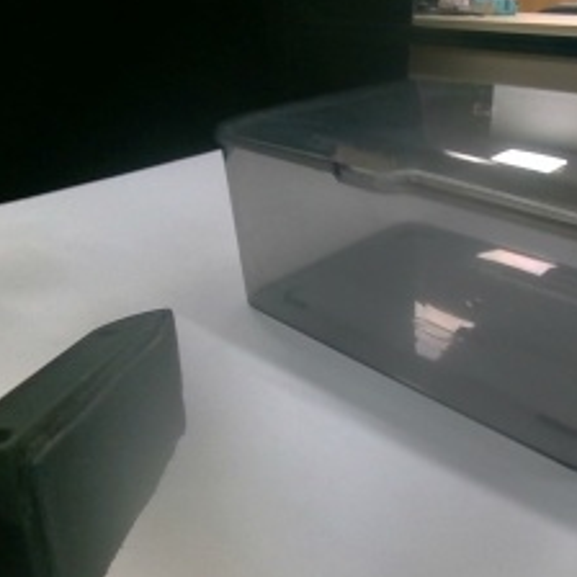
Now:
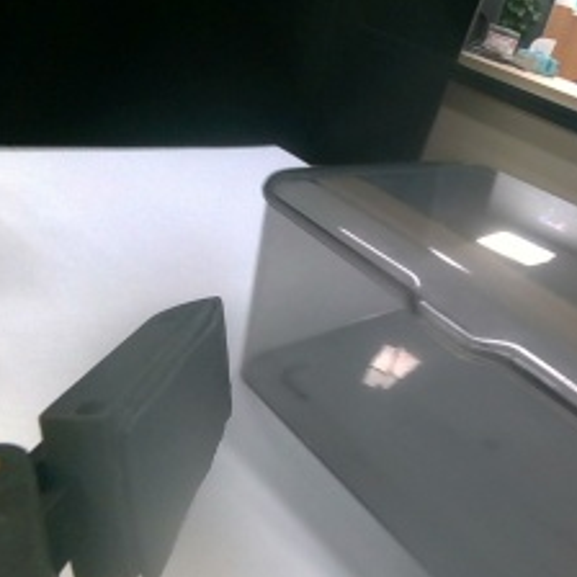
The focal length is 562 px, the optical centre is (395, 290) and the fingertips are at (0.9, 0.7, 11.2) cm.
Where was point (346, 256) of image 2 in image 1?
[286, 156]
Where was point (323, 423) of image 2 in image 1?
[321, 315]
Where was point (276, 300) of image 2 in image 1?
[256, 222]
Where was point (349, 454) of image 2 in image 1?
[347, 331]
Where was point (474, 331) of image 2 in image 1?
[383, 170]
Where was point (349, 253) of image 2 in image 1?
[285, 154]
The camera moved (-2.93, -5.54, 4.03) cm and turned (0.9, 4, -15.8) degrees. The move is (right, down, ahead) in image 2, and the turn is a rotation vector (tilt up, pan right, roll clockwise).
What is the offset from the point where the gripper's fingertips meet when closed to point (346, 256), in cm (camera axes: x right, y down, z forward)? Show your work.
In image 1: (286, 156)
Lens distortion: small
With the camera's turn undone = (286, 156) rotated by (-0.9, -4, 15.8) degrees = (286, 133)
Shift in y = 133 - 256 = -123 px
Pixels from centre = 133 - 290 = -157 px
Depth = (focal length · move down - pixels from centre · move ahead) / shift = (562 · (-5.54) - (-157) · 4.03) / (-123) = (-3113.48 - (-632.71)) / (-123) = -2480.77 / (-123) = 20.2 cm
Right of the camera = (x - centre x) · depth / focal length = (346 - 395) · 20.2 / 562 = -1.8 cm
Down from the camera = (y - centre y) · depth / focal length = (256 - 290) · 20.2 / 562 = -1.2 cm
From the fingertips = (right, down, depth) - fingertips = (-1.8, -1.2, 20.2) - (0.9, 0.7, 11.2) = (-2.7, -1.9, 9.0) cm
Between the fingers? no
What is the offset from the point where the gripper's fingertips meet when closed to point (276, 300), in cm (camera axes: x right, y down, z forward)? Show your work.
In image 1: (256, 222)
Lens distortion: small
With the camera's turn undone = (256, 222) rotated by (-0.9, -4, 15.8) degrees = (238, 188)
Shift in y = 188 - 300 = -112 px
Pixels from centre = 188 - 290 = -102 px
Depth = (focal length · move down - pixels from centre · move ahead) / shift = (562 · (-5.54) - (-102) · 4.03) / (-112) = (-3113.48 - (-411.06)) / (-112) = -2702.42 / (-112) = 24.1 cm
Right of the camera = (x - centre x) · depth / focal length = (276 - 395) · 24.1 / 562 = -5.1 cm
Down from the camera = (y - centre y) · depth / focal length = (300 - 290) · 24.1 / 562 = 0.4 cm
From the fingertips = (right, down, depth) - fingertips = (-5.1, 0.4, 24.1) - (0.9, 0.7, 11.2) = (-6.0, -0.3, 12.9) cm
Between the fingers? no
